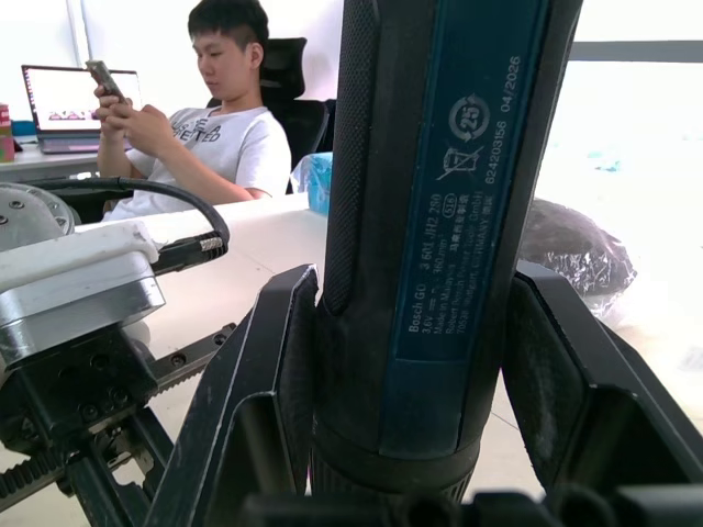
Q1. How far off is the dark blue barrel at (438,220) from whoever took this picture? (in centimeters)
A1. 6.3 centimeters from the camera.

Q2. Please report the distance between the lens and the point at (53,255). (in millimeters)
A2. Estimated at 108 millimeters.

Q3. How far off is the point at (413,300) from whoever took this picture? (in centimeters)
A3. About 6.8 centimeters.

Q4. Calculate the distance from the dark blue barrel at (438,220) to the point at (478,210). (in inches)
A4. Around 0.2 inches, point to point.

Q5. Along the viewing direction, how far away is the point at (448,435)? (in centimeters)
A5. Its depth is about 8.0 centimeters.

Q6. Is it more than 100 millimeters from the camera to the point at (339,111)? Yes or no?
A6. no

